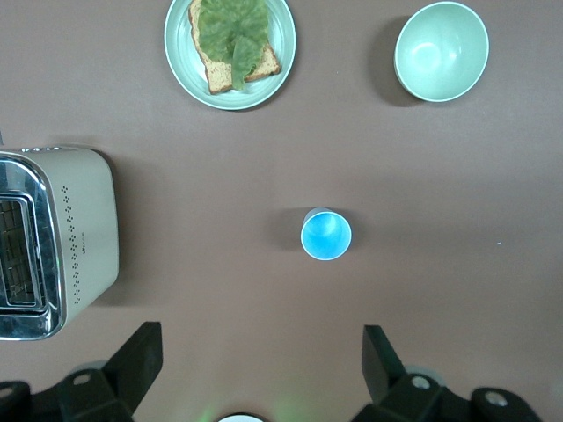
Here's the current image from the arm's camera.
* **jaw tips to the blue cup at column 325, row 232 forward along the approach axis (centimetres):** 42.3
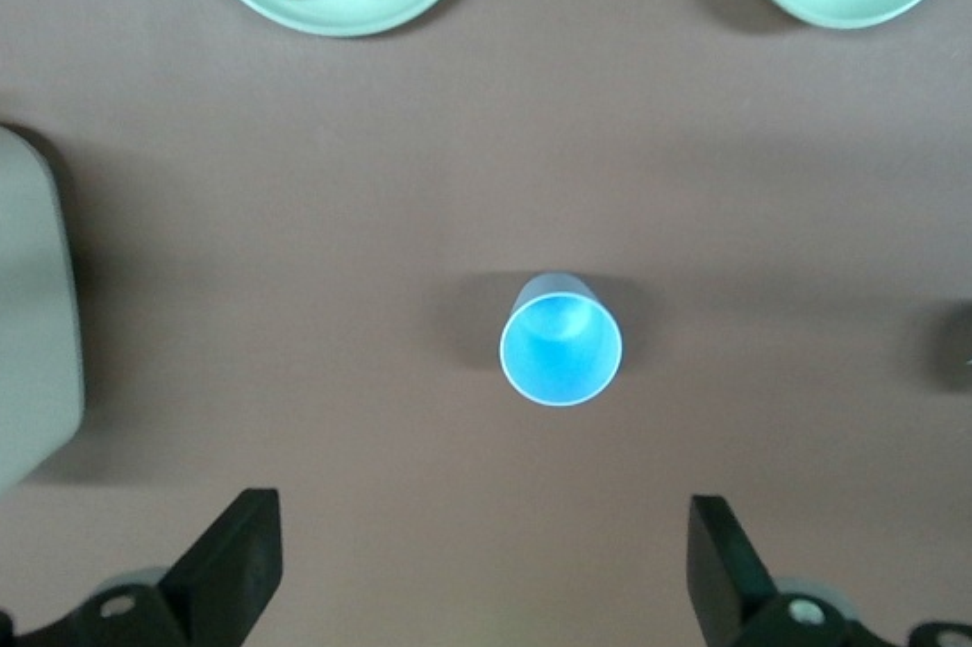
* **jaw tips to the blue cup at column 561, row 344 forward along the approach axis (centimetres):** 33.9
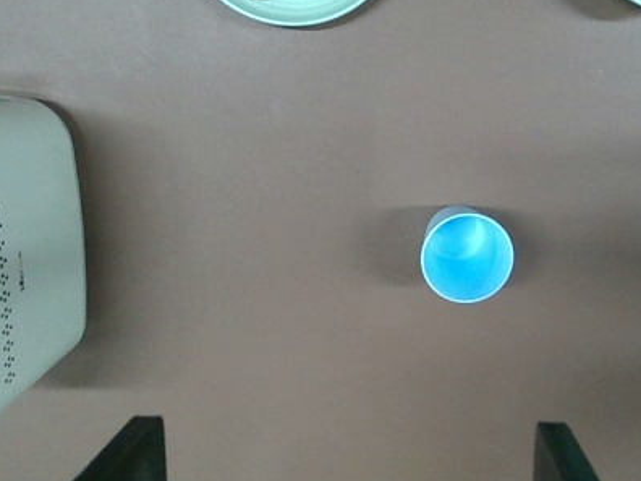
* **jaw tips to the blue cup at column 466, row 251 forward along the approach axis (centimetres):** 42.4
